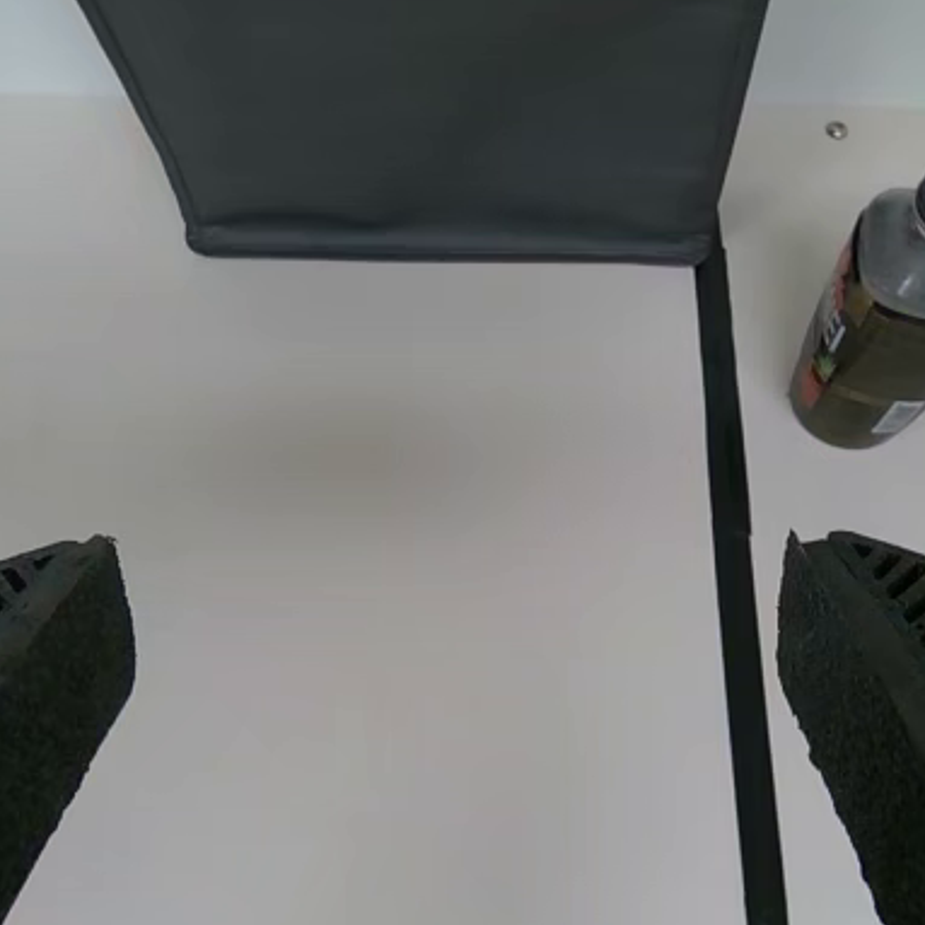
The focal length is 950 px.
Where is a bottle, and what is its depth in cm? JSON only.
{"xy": [921, 286], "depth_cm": 38.3}
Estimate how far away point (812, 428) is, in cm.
49.4
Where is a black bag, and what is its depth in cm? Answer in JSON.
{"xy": [358, 90], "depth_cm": 44.6}
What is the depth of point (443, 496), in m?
0.48
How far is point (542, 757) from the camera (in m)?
0.43
